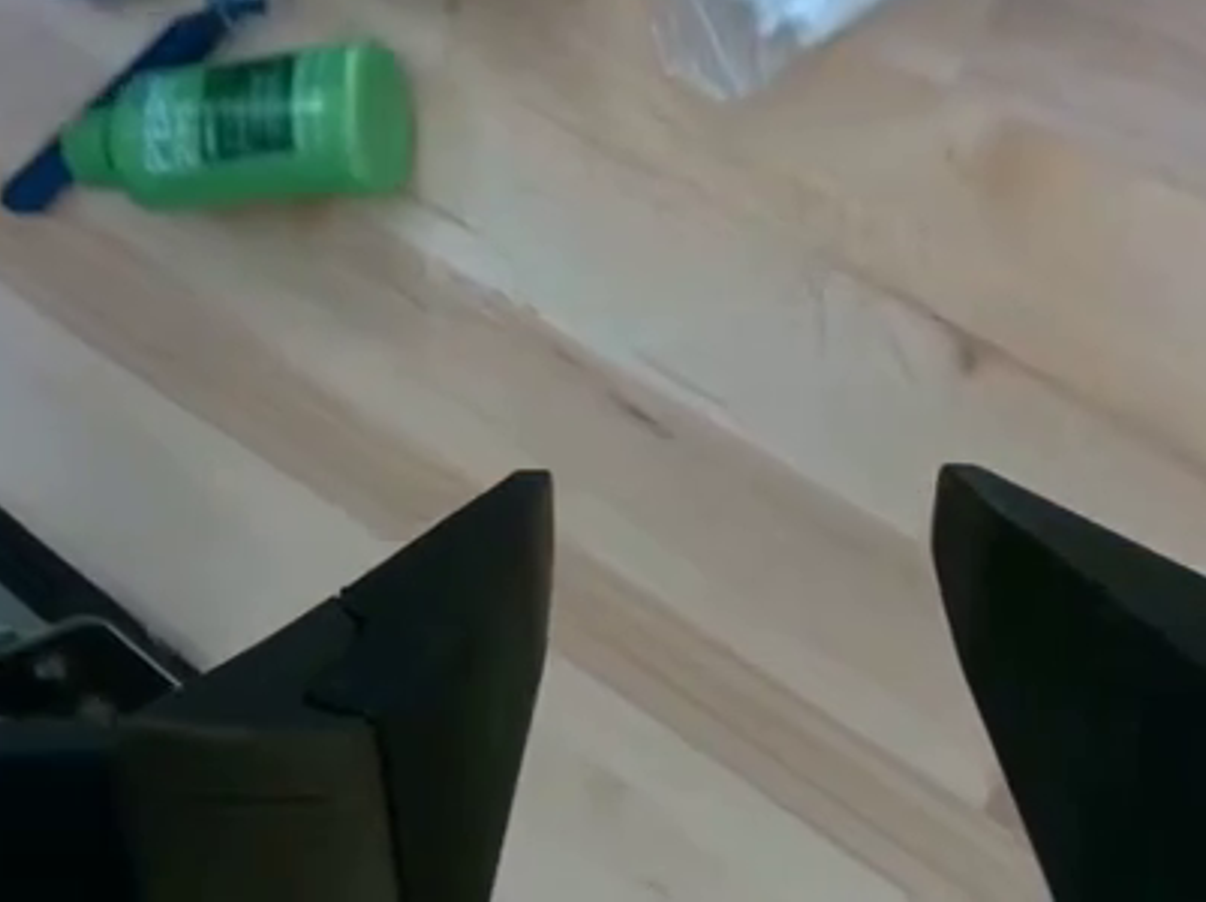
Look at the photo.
1. In the real world, how wide is the green bottle? (in inches)
1.3
2. For this image, determine the depth of the green bottle. (in inches)
9.2
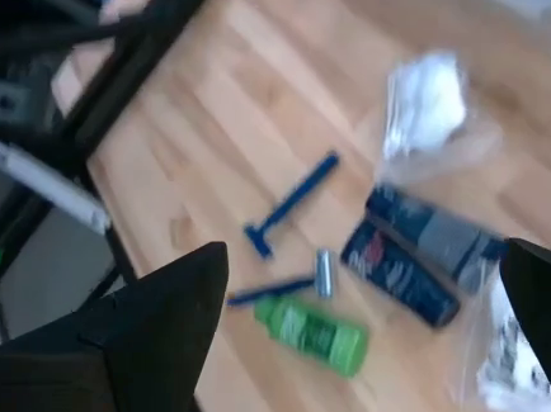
3. For this image, determine the depth of the green bottle. (in inches)
12.2
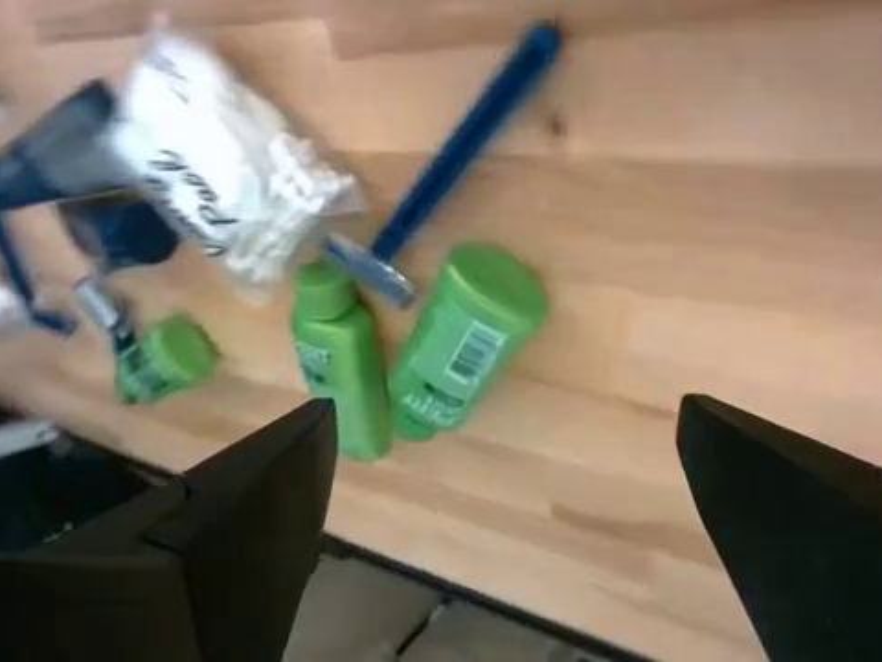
4. For this image, determine the depth of the green bottle @ (486, 311). (in inches)
7.2
